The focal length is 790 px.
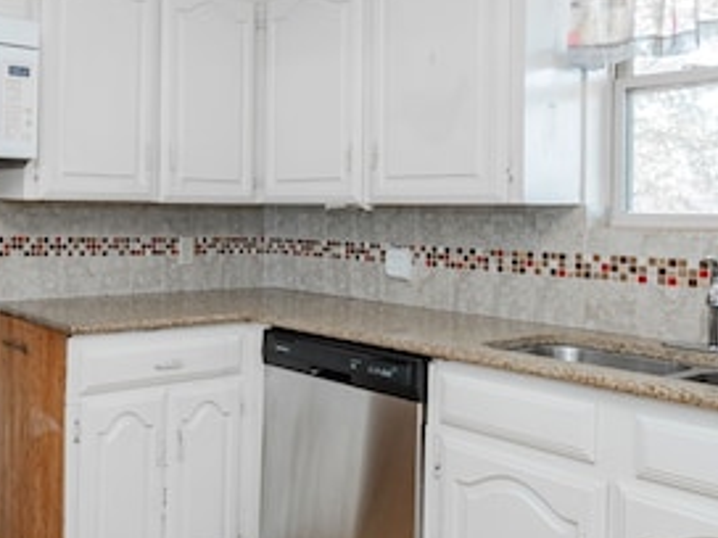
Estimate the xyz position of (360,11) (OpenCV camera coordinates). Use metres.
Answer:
(-0.01, -0.87, 2.69)

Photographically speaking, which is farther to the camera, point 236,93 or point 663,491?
point 236,93

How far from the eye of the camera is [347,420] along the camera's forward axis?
2352 millimetres

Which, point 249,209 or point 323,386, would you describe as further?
point 249,209

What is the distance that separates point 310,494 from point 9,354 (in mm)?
1043

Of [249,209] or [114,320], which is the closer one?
[114,320]

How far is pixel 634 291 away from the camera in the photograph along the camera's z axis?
247 centimetres

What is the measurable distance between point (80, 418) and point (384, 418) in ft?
2.77

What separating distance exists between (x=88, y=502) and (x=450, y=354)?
1.10 meters

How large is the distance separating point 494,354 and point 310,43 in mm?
1394

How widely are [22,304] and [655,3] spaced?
209 cm

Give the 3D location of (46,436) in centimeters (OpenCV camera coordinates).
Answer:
(-92, 50, 225)

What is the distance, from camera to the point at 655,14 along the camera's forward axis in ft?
7.53

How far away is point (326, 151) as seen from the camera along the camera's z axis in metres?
2.82

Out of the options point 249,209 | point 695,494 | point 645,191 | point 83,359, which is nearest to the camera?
point 695,494

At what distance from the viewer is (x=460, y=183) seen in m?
2.48

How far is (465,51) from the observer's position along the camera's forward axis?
2.44 m

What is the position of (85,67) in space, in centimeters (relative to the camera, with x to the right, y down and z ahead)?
(-90, -67, 247)

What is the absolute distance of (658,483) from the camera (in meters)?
1.82

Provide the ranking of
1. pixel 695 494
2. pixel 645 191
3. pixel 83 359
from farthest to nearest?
pixel 645 191 → pixel 83 359 → pixel 695 494

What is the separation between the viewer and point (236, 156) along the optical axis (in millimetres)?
2988

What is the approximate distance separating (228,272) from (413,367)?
1399mm

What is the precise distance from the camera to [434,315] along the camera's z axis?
9.10 feet
